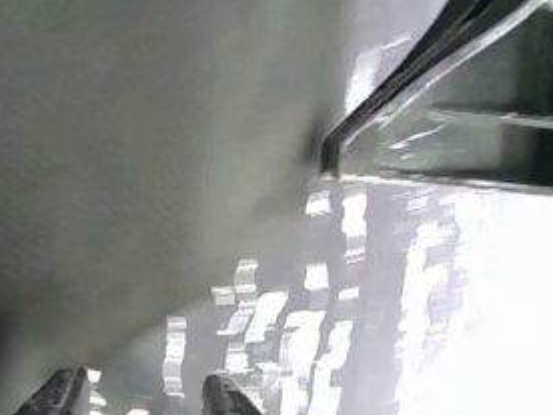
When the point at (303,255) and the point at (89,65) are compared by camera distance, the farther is the point at (303,255).
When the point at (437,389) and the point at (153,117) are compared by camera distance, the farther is the point at (437,389).
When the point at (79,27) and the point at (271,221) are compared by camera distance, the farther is the point at (271,221).
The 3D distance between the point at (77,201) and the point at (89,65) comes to 0.029 m.
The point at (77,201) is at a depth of 0.168 m.
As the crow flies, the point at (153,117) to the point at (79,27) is 0.037 m.
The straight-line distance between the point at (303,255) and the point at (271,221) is 0.039 m.
